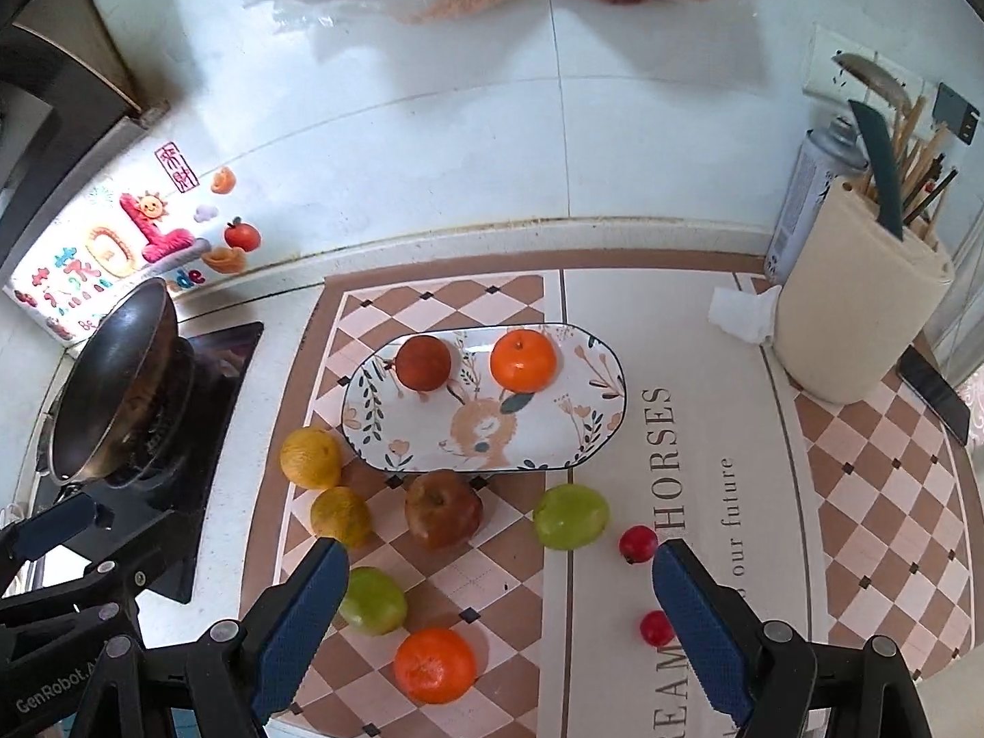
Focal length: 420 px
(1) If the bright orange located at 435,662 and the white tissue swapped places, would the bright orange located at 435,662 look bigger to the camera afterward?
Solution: no
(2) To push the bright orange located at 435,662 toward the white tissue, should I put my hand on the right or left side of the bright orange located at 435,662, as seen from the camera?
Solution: left
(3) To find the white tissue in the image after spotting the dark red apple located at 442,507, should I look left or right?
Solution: right
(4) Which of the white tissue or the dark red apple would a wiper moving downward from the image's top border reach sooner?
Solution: the white tissue
